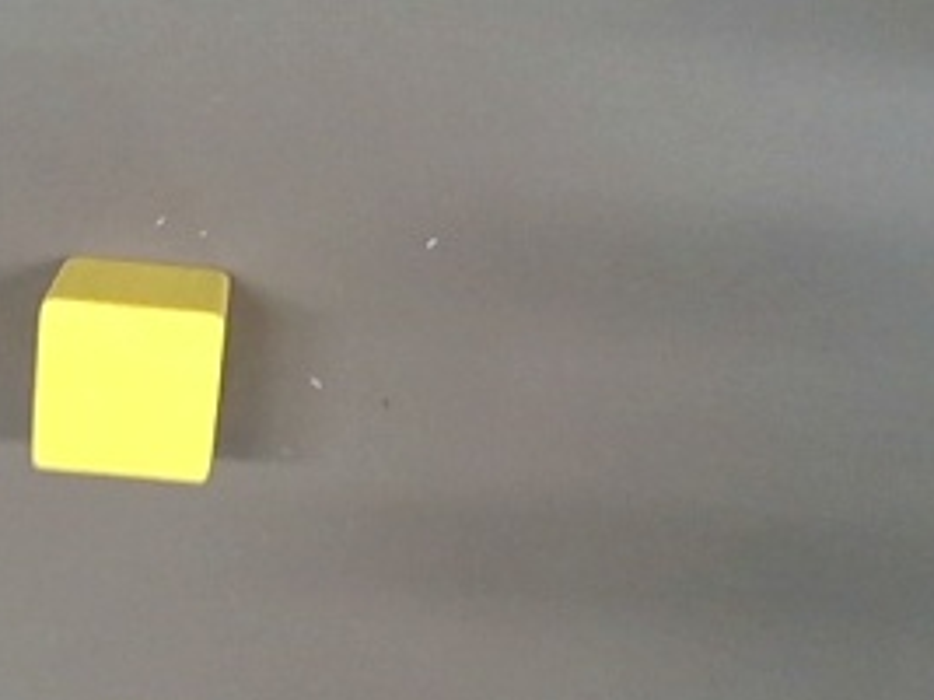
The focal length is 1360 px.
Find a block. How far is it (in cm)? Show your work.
Location: (127, 372)
Opposite edges: (32, 360), (227, 379)
Apparent span = sqrt((227 - 32)**2 + (379 - 360)**2) = 196 px
Physical span ~ 5.3 cm
Depth = focal length * physical span / apparent span = 1360 * 5.3 / 196 = 36.8 cm
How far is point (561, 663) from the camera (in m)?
0.453
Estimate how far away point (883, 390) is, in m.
0.421
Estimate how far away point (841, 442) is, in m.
0.427
